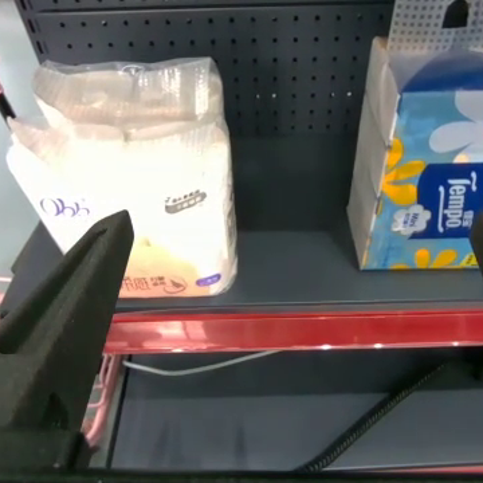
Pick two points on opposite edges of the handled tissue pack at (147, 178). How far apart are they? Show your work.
True span ≈ 15.7 cm
Opposite edges: (19, 182), (230, 176)
Span in the image = sqrt((230 - 19)^2 + (182 - 176)^2) = 211 px
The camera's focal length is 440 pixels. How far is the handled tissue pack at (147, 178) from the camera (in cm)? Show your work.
Distance from the camera = focal length * true span / span in the image = 440 * 15.7 / 211 = 32.7 cm
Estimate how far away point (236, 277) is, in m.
0.444
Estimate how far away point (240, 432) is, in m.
0.747
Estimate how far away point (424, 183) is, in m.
0.360
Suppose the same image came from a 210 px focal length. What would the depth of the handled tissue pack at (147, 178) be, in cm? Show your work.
Distance from the camera = focal length * true span / span in the image = 210 * 15.7 / 211 = 15.6 cm
